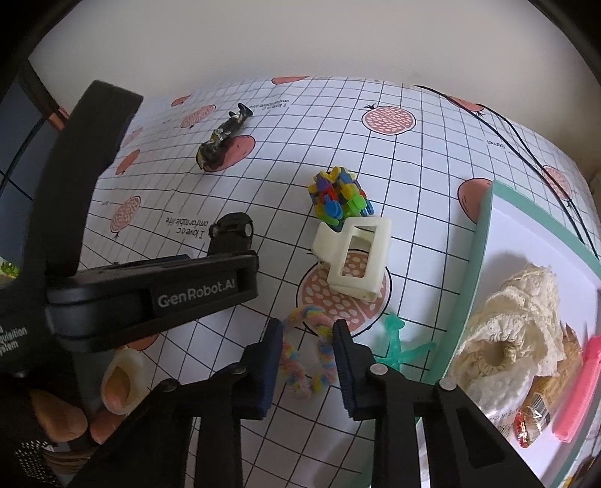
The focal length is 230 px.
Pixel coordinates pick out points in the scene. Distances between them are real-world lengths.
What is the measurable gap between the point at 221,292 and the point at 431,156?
22.9 cm

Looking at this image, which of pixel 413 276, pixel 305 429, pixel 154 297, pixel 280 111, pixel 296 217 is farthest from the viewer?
pixel 280 111

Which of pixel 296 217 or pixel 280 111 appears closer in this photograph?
pixel 296 217

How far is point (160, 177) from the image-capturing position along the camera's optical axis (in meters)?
0.270

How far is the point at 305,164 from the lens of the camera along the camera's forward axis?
0.215 metres

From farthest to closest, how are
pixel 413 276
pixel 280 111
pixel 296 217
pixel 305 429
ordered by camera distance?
1. pixel 280 111
2. pixel 296 217
3. pixel 413 276
4. pixel 305 429

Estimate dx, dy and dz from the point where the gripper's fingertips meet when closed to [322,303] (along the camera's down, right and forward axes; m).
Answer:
(-0.009, 0.012, 0.034)

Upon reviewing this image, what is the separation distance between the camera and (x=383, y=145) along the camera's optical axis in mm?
208

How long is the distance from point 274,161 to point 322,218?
10.4 cm

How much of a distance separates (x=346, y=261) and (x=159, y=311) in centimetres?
11.2

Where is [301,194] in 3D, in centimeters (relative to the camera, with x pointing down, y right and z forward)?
(-6.4, -0.2, 20.2)

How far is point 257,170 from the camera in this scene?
0.741 ft

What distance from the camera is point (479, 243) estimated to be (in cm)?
13.4

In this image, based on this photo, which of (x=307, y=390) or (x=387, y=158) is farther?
(x=387, y=158)

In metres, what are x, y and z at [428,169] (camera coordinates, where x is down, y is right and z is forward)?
(-0.092, 0.120, 0.187)

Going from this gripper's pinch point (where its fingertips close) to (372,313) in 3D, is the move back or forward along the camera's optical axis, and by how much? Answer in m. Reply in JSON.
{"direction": "forward", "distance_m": 0.024}

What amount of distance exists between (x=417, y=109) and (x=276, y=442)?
0.383 metres

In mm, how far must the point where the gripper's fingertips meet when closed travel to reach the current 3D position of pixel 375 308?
54

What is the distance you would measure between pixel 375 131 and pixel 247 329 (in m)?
0.237

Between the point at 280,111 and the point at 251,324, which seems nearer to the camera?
the point at 251,324

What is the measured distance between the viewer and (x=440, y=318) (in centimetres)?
14.0

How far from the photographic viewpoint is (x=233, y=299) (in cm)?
9.7

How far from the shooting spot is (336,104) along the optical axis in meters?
0.251

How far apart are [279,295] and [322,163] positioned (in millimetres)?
135

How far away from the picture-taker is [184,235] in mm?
214

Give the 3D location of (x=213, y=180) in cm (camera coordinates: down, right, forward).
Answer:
(-9.5, -10.3, 23.6)

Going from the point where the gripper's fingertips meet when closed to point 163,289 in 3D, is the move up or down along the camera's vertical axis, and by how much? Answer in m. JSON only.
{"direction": "up", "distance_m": 0.028}
